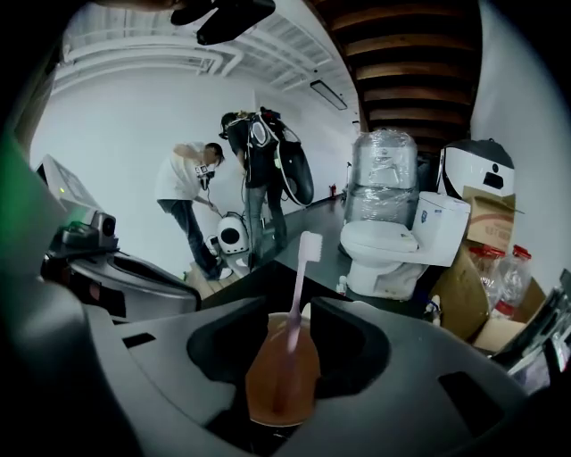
- the point at (x=385, y=164) z distance from camera: 80 centimetres.
- distance camera to the point at (x=196, y=222): 106 centimetres.
- direct distance the point at (x=163, y=238)–the point at (x=196, y=222): 64 centimetres.
- shallower of the point at (x=224, y=146) and the point at (x=163, y=238): The point at (x=163, y=238).
- depth to the point at (x=245, y=234): 138 centimetres.
- true distance the point at (x=224, y=146) to the point at (x=411, y=261): 215 centimetres.
- viewer distance to the point at (x=371, y=123): 137 centimetres.
- the point at (x=411, y=261) distance from viewpoint: 54 centimetres.
